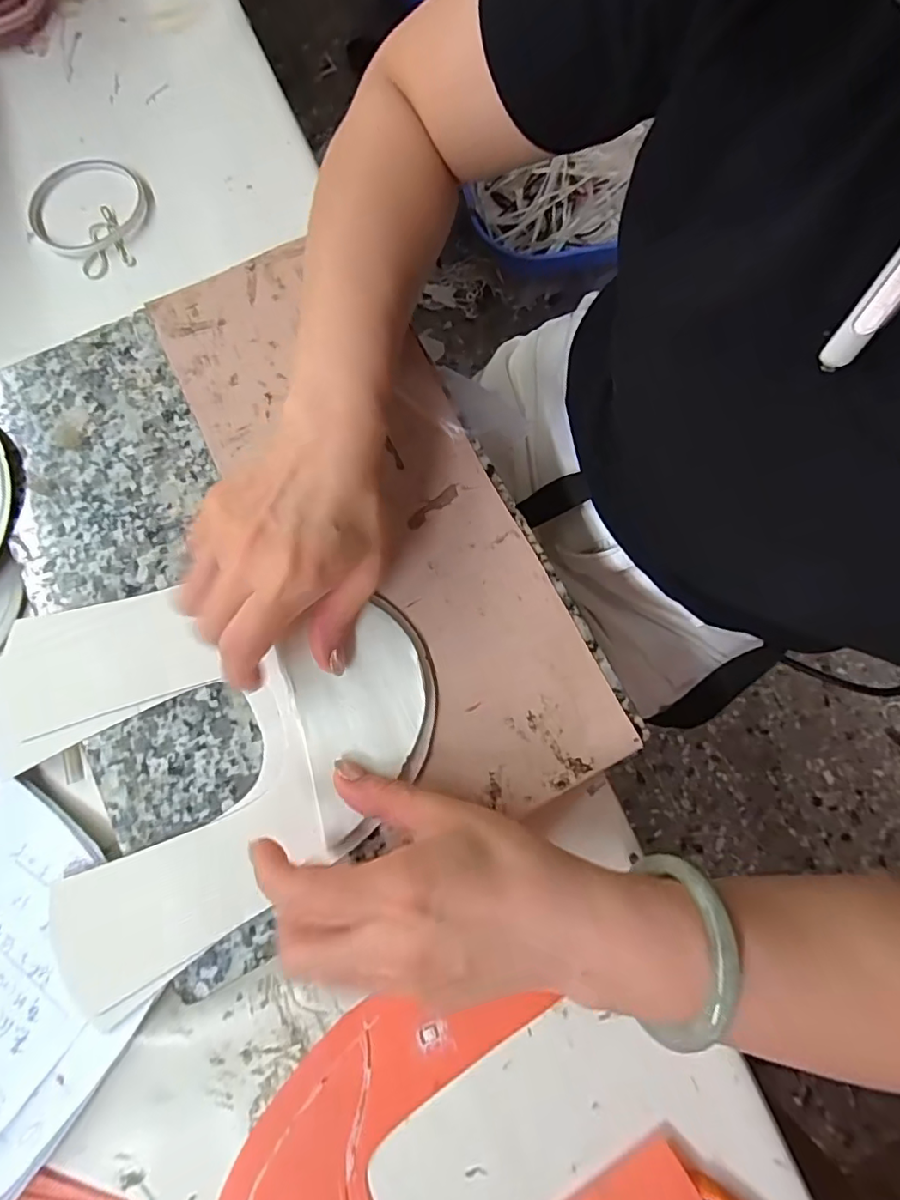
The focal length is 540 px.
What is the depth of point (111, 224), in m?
0.388
